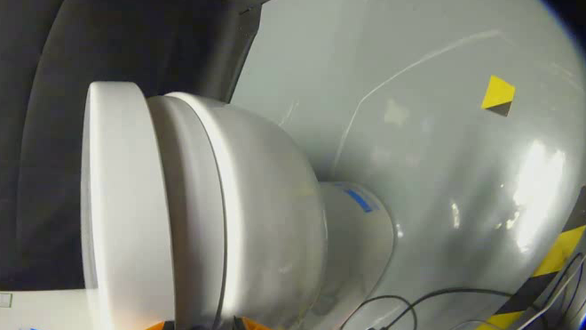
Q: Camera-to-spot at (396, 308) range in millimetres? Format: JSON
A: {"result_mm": 387}
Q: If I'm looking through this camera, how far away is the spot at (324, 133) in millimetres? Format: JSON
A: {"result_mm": 605}
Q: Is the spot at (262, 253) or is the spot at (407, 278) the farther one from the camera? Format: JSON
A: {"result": "spot at (407, 278)"}
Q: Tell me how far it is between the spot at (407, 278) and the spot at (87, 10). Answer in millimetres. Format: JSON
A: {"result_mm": 962}
